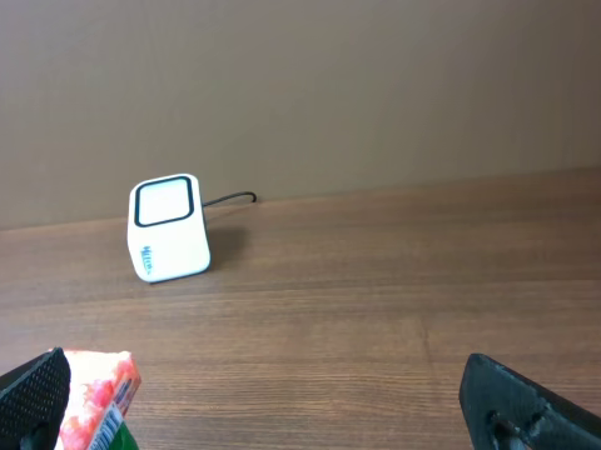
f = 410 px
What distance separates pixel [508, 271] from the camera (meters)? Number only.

0.411

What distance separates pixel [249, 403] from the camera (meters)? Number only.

0.304

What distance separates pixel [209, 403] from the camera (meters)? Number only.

0.307

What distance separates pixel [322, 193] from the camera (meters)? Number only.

0.627

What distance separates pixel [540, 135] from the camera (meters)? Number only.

0.582

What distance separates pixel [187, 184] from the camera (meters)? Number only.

0.505

